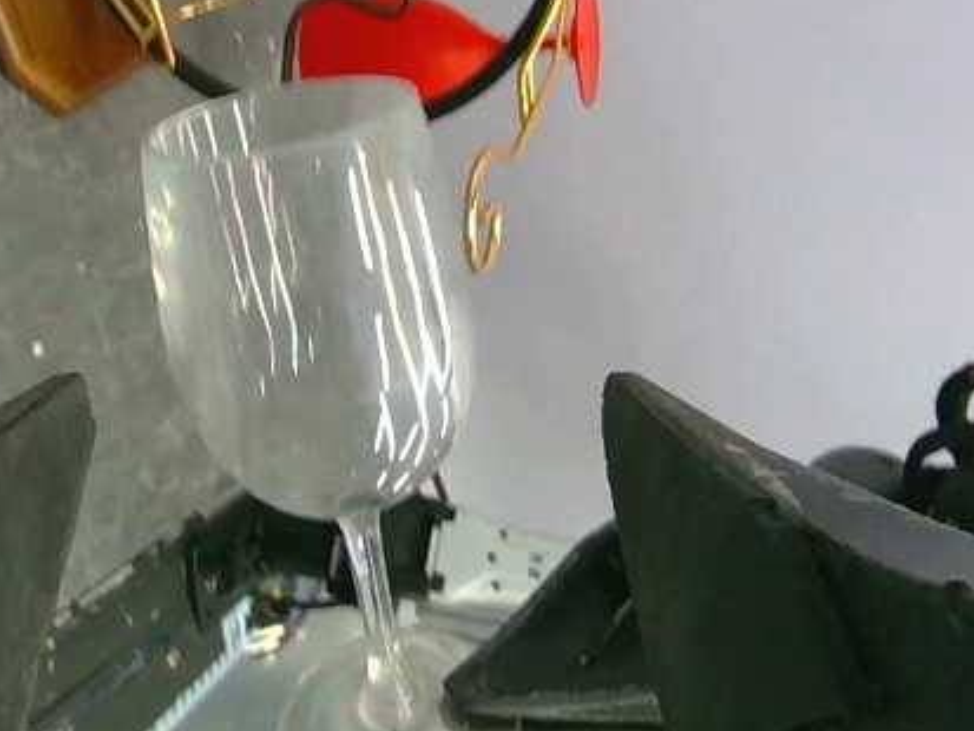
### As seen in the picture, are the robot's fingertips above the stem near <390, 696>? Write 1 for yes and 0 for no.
1

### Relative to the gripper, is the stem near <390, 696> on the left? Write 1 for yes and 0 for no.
0

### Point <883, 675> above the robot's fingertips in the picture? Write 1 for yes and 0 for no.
0

